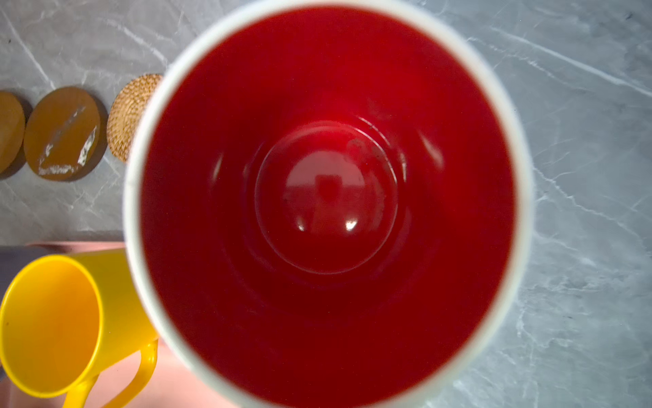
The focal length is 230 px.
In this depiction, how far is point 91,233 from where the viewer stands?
0.874ft

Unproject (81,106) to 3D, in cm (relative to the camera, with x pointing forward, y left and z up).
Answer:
(27.4, 28.5, 10.3)

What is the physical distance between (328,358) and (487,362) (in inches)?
8.55

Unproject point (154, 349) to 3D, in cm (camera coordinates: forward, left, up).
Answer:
(21.2, 15.2, -13.2)

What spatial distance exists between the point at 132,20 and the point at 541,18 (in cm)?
46.4

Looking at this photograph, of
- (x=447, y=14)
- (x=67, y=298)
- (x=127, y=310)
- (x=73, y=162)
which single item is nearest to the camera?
(x=127, y=310)

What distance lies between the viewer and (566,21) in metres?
0.220

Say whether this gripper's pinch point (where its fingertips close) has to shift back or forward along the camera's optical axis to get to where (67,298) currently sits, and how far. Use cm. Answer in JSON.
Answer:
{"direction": "forward", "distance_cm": 8.4}

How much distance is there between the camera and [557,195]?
205mm

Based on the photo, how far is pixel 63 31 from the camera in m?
0.306

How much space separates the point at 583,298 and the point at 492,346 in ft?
0.275

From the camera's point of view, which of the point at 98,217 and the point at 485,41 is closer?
the point at 485,41

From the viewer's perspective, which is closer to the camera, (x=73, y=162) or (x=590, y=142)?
(x=590, y=142)

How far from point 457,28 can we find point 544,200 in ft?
0.580

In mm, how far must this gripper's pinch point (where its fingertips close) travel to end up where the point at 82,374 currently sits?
158

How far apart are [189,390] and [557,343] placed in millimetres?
339

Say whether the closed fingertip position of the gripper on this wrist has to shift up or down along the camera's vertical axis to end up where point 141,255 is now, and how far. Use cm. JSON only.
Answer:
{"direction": "up", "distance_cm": 3.9}

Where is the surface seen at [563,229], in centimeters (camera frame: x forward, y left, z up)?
(20.1, -21.6, -2.6)

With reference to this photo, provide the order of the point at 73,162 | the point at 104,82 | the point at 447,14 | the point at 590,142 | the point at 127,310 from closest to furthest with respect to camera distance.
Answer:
the point at 127,310
the point at 590,142
the point at 447,14
the point at 73,162
the point at 104,82

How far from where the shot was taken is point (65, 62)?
300 mm

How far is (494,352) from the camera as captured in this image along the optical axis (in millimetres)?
198

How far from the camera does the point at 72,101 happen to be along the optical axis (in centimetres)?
27.7

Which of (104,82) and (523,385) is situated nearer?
(523,385)

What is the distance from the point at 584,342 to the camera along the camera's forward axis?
0.190 m

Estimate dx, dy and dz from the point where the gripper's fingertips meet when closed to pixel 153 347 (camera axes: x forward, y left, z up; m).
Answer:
(0.117, 0.151, -0.080)

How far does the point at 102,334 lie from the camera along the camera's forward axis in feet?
0.459

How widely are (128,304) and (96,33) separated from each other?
0.343 metres
